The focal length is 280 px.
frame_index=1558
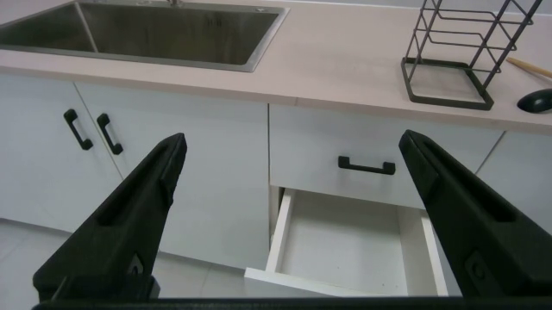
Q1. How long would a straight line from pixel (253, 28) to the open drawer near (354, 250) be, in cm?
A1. 66.6cm

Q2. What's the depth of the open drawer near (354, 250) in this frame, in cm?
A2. 69.8cm

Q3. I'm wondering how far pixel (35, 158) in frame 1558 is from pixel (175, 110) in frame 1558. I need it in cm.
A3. 48.6cm

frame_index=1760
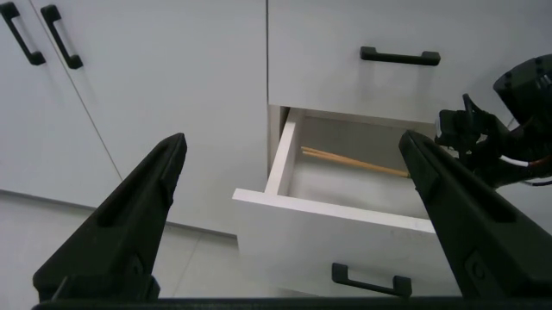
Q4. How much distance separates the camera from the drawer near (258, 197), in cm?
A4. 34.1cm

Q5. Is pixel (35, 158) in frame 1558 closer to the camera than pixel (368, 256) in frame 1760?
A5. No

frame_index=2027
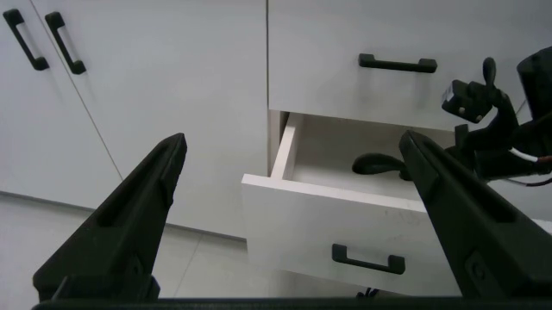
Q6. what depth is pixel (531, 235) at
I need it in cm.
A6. 7.3cm

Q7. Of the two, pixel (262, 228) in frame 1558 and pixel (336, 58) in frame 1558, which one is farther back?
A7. Pixel (262, 228) in frame 1558

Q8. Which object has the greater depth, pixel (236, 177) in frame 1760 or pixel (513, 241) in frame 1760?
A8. Pixel (236, 177) in frame 1760

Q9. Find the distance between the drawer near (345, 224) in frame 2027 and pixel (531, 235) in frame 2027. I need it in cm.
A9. 31.9cm

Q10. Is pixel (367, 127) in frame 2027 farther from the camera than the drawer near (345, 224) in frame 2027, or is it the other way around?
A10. Pixel (367, 127) in frame 2027

